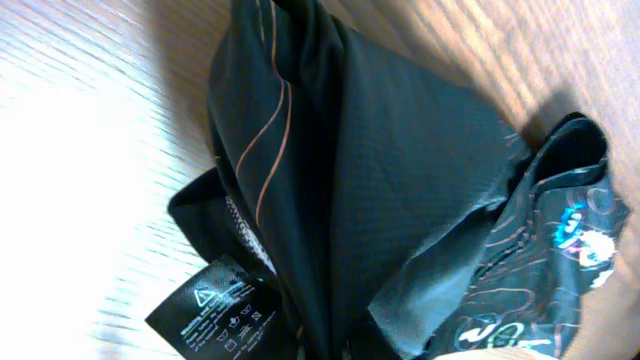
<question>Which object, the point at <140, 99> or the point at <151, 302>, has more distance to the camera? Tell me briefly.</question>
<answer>The point at <151, 302> is further away.</answer>
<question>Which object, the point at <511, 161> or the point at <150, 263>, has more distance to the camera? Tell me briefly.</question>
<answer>The point at <511, 161> is further away.</answer>
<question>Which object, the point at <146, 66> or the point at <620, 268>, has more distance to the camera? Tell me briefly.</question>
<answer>The point at <620, 268> is further away.</answer>
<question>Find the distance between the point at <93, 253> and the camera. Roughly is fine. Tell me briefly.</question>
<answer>Maybe 0.14 m.</answer>
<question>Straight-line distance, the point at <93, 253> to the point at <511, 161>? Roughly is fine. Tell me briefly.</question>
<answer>0.25 m or so.</answer>
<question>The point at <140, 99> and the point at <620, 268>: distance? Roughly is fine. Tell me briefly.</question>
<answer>About 0.53 m apart.</answer>
